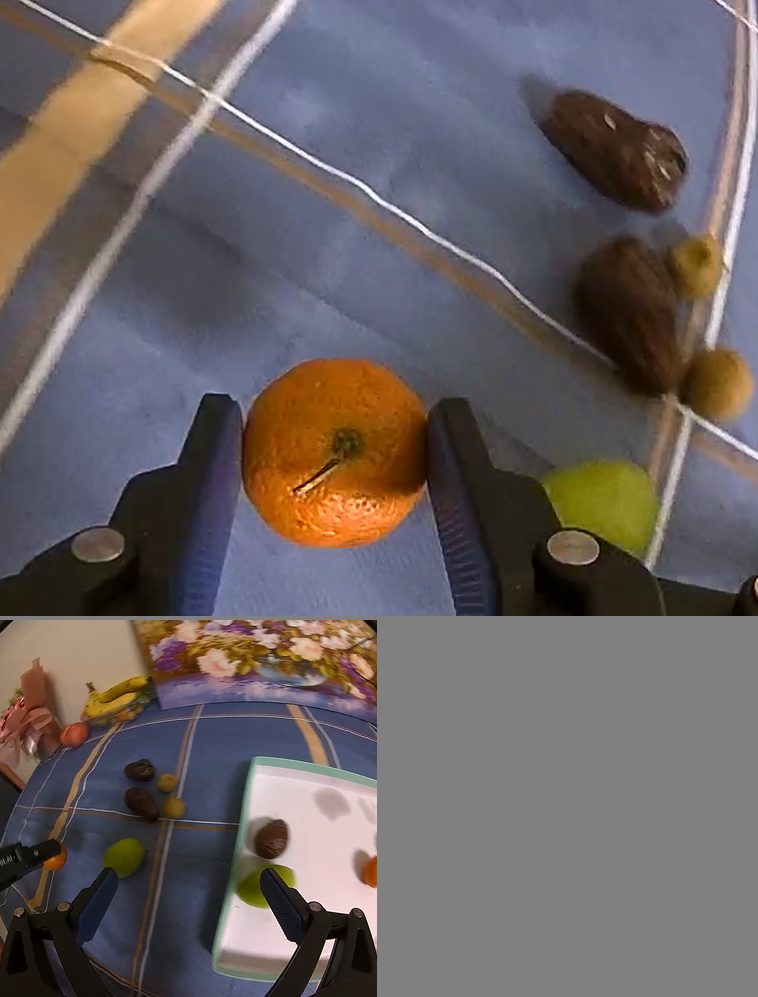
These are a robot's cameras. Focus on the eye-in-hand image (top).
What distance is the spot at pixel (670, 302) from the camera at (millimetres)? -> 217
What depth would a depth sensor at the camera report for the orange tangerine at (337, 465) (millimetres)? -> 116
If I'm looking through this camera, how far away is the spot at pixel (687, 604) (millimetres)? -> 77
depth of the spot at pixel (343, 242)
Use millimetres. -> 212
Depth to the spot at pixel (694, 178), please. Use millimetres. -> 266
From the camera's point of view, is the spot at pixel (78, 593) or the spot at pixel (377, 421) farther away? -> spot at pixel (377, 421)
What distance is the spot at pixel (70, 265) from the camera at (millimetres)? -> 185
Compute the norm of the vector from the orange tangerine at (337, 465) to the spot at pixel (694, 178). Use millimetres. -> 219
